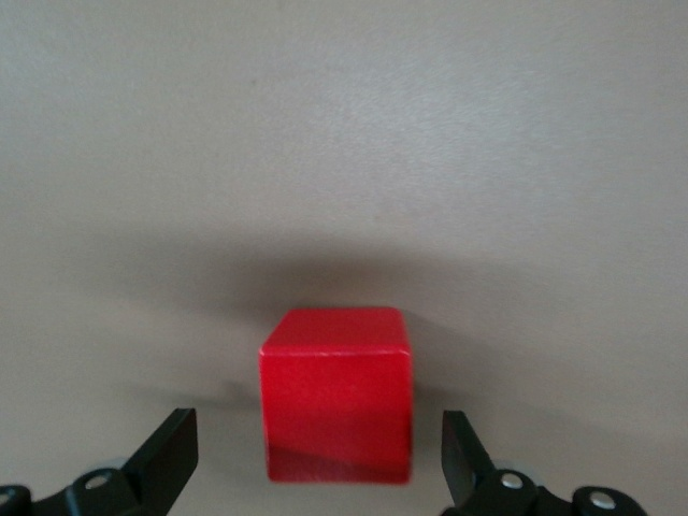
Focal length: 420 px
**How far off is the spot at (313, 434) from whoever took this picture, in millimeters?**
135 mm

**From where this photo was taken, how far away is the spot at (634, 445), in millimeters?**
178 mm

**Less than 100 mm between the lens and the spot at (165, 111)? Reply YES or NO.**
NO

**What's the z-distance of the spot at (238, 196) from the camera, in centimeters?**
17.3 cm

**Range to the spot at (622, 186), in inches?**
6.4 in

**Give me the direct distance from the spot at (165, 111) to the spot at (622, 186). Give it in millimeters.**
187 mm

